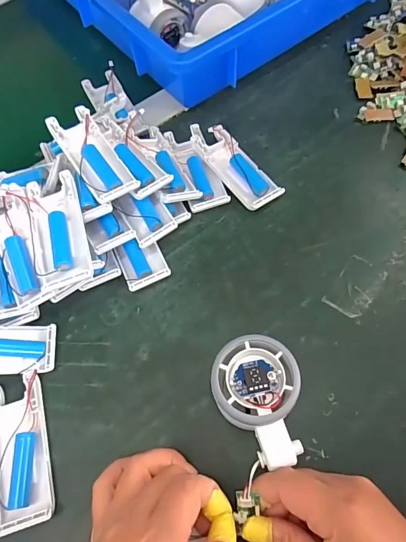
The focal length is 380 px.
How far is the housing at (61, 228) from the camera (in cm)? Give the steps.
Endpoints: (33, 183), (57, 291)
True size ≈ 9.0 cm
Size in the image = sqrt((57 - 33)^2 + (291 - 183)^2) = 111 px
Depth = focal length * true size / size in the image = 380 * 9.0 / 111 = 30.8 cm
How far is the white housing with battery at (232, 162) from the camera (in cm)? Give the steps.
Endpoints: (191, 124), (268, 203)
True size ≈ 11.0 cm
Size in the image = sqrt((268 - 191)^2 + (203 - 124)^2) = 110 px
Depth = focal length * true size / size in the image = 380 * 11.0 / 110 = 38.0 cm
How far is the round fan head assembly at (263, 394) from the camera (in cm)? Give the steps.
Endpoints: (257, 334), (262, 467)
True size ≈ 9.5 cm
Size in the image = sqrt((262 - 257)^2 + (467 - 334)^2) = 133 px
Depth = focal length * true size / size in the image = 380 * 9.5 / 133 = 27.1 cm
